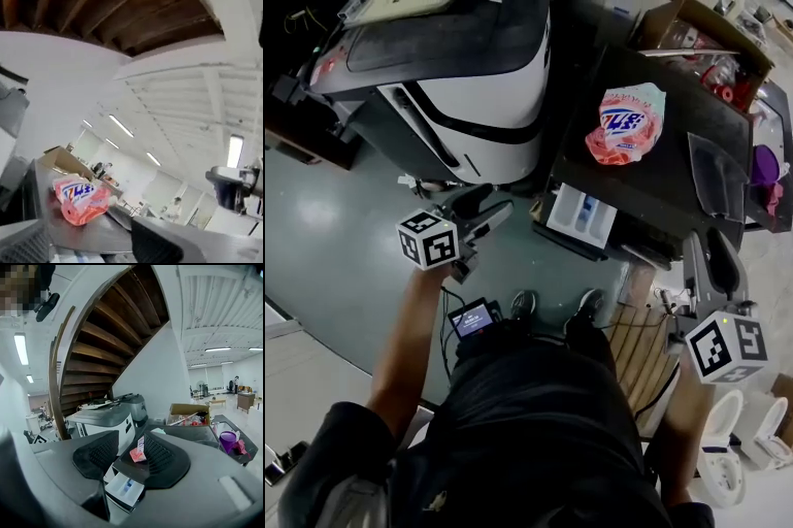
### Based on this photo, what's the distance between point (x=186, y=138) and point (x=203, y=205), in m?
3.8

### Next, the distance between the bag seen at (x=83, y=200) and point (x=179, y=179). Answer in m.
6.4

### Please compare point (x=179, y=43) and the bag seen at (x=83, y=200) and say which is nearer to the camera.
bag seen at (x=83, y=200)

